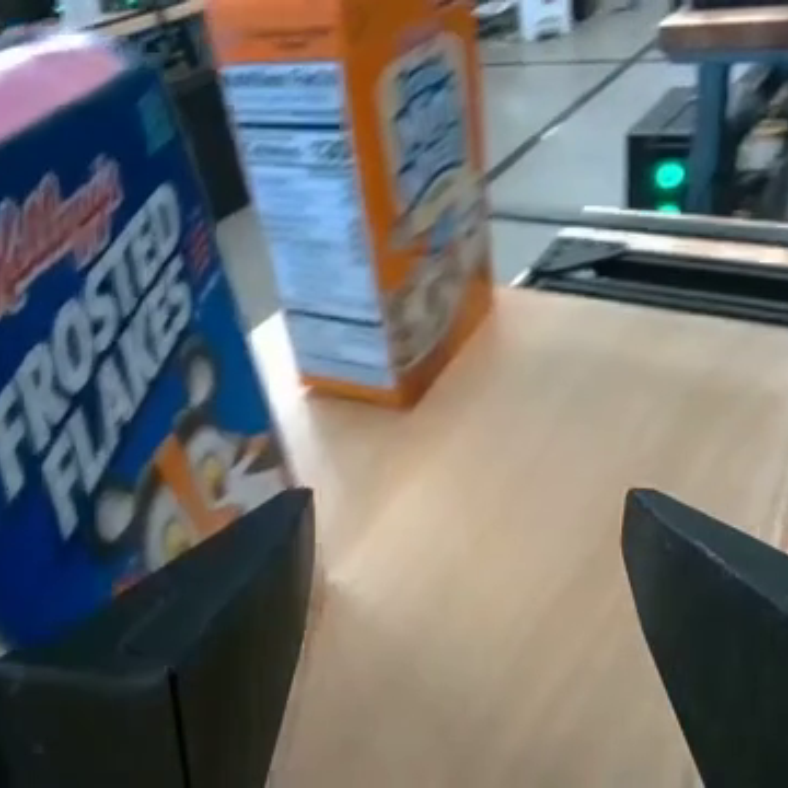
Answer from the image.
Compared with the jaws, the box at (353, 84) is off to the left.
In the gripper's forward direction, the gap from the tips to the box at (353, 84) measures 9 centimeters.
